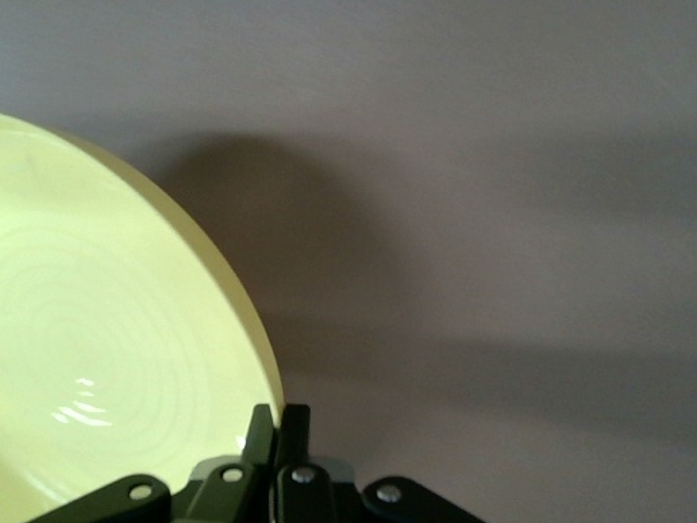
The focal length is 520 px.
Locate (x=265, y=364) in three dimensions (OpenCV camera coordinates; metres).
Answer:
(-0.024, 0.029, 0.147)

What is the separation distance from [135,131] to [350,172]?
9.9 cm

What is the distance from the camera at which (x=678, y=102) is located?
0.174 m

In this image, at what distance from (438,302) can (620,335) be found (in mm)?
68

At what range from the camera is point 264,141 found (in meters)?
0.211

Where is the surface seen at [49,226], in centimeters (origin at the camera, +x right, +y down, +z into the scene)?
(-10.1, -1.2, 16.9)

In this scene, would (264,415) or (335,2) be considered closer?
(264,415)

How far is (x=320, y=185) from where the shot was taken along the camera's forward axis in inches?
8.30

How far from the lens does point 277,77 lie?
0.203 metres

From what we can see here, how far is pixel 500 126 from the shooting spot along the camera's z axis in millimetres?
189

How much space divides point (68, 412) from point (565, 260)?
20.1cm

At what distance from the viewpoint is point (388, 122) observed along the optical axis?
198mm

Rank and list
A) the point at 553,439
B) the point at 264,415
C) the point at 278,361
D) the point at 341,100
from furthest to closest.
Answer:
the point at 278,361 > the point at 553,439 > the point at 341,100 > the point at 264,415

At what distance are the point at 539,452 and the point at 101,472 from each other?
0.179 meters

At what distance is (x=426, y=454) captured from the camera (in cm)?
23.6

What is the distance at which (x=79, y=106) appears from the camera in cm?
22.8

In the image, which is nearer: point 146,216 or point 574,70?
point 146,216

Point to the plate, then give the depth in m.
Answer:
(61,329), 0.187 m
